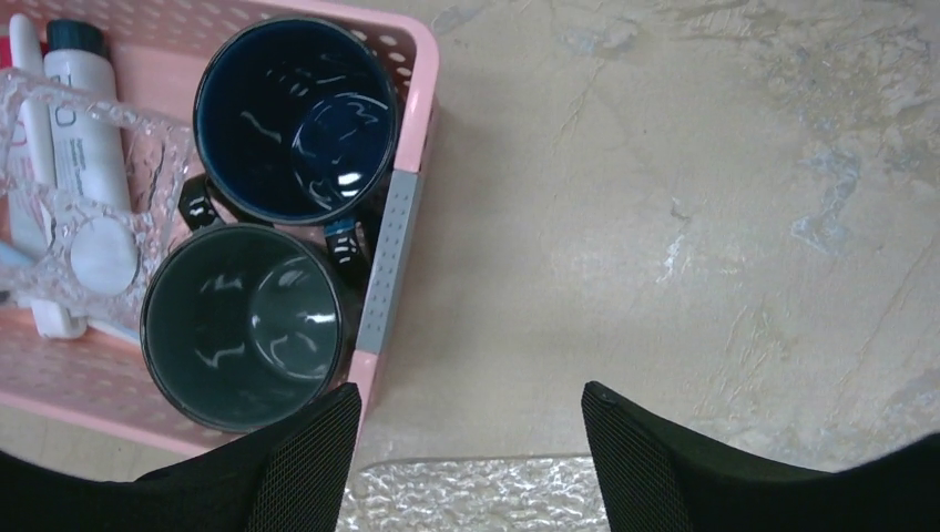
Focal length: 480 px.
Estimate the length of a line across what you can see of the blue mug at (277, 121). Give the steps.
Real span ≈ 9.1 cm
Edges: (193, 121), (399, 121)
Span in pixels = 399 - 193 = 206 px
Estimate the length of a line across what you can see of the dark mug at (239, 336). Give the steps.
Real span ≈ 8.9 cm
Edges: (214, 427), (271, 228)
Span in pixels = sqrt((271 - 214)^2 + (427 - 228)^2) = 207 px
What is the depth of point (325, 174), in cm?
27.4
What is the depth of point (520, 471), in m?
0.283
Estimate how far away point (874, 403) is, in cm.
26.4
